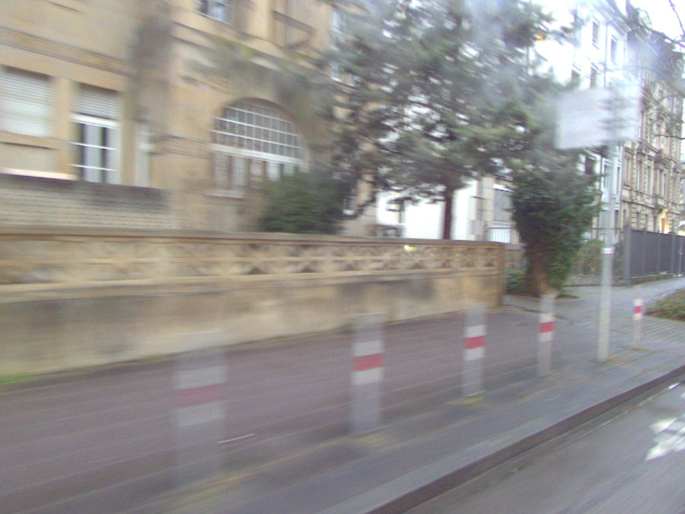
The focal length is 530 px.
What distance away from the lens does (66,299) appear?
498 cm

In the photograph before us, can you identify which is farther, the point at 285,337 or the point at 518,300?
the point at 518,300

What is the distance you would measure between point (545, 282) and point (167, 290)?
35.9ft

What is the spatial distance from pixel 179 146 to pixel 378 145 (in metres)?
3.99

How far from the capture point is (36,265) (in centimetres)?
482

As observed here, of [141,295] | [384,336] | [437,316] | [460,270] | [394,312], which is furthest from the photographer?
[460,270]

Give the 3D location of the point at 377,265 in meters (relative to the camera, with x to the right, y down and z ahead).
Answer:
(0.56, 0.13, 8.69)

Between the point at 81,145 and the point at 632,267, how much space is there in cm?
1861

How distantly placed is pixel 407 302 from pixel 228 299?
3850mm

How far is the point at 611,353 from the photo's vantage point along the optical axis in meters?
7.40

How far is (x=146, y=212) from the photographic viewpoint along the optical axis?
32.1 feet

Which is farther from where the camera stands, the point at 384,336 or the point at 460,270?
the point at 460,270

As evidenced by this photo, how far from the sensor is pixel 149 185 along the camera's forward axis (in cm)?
980

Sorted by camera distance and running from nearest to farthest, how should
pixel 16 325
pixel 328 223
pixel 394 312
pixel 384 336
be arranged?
pixel 16 325 < pixel 384 336 < pixel 394 312 < pixel 328 223

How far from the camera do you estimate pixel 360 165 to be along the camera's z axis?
10766mm

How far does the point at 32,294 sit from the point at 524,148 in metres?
9.72

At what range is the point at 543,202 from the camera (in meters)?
13.7

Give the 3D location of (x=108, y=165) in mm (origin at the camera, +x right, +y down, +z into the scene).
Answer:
(-5180, -1943, 11406)

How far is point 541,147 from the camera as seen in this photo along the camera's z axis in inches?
366

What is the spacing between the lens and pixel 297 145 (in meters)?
12.9

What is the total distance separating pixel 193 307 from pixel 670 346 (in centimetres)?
705

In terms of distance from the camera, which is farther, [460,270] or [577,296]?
[577,296]

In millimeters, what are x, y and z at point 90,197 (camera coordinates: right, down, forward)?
(-4416, -1010, 9015)
